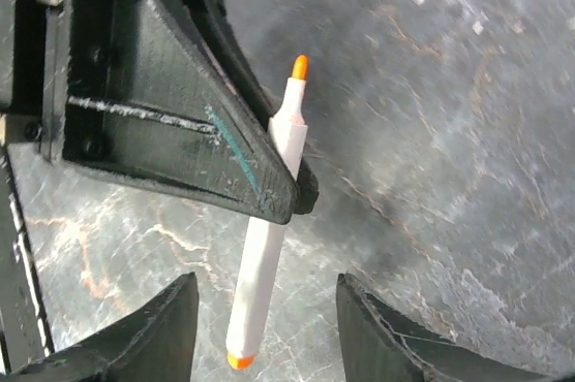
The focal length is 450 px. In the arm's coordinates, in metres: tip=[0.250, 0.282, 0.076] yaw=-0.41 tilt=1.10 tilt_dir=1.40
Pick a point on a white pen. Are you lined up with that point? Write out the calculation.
White pen: pixel (288, 128)
Going straight down, the gripper lands at: (280, 283)
Gap right in the image ≈ 0.013 m
Gap up in the image ≈ 0.048 m
Image right, in the arm's axes = (cos(yaw), sin(yaw)) = (cos(-0.41), sin(-0.41)) = (0.917, -0.399)
Image up, in the arm's axes = (-sin(yaw), cos(yaw)) = (0.399, 0.917)
Move = gap right × image right + gap up × image up = 0.013 × (0.917, -0.399) + 0.048 × (0.399, 0.917) = (0.031, 0.039) m
Target = tip + move = (0.250, 0.282) + (0.031, 0.039) = (0.281, 0.321) m
Length of the move = √(0.031² + 0.039²) = 0.050 m
Lined up (within 0.02 m)? 0.050 ≥ 0.02, so no
